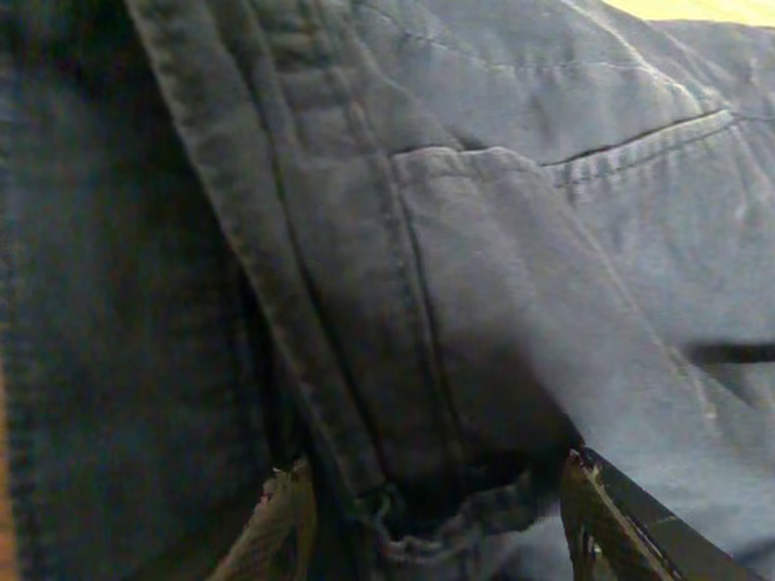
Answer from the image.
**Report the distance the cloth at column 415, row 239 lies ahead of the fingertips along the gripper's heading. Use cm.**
1.3

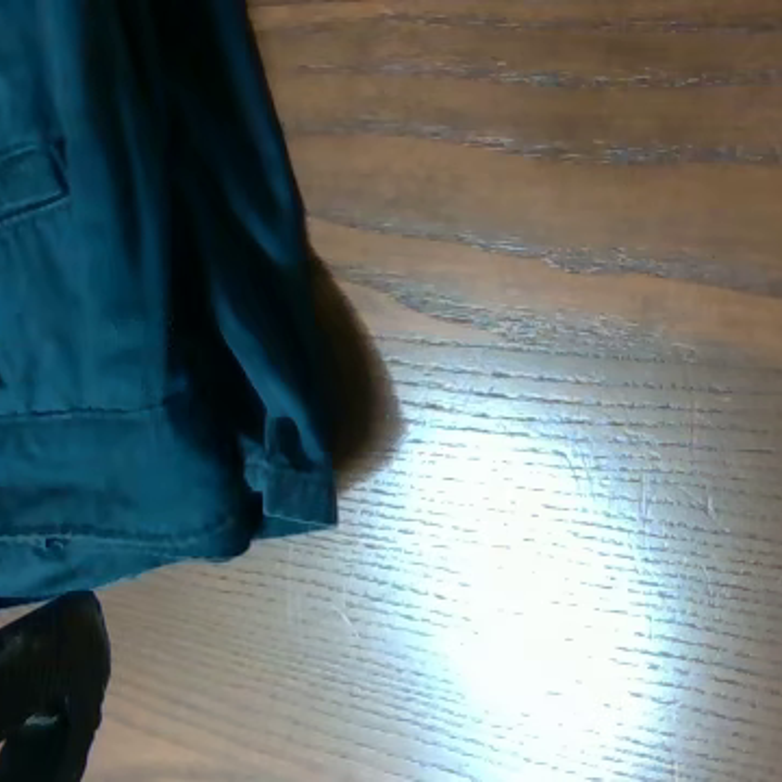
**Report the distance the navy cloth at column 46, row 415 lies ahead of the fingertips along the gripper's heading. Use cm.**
11.0

